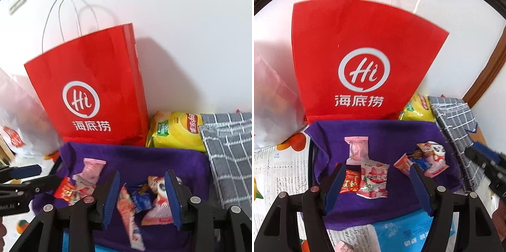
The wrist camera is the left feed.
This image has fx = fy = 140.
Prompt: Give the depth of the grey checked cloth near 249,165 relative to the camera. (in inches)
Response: I'd estimate 7.7 inches.

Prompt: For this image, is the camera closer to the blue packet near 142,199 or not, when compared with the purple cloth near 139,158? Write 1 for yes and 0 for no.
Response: 1

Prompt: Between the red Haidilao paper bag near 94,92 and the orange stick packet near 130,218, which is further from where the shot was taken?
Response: The red Haidilao paper bag is the more distant one.

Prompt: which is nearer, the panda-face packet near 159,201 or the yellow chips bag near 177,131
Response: The panda-face packet is in front.

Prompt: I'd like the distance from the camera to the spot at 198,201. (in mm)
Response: That's 64 millimetres.

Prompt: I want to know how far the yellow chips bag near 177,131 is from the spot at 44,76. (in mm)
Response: approx 309 millimetres

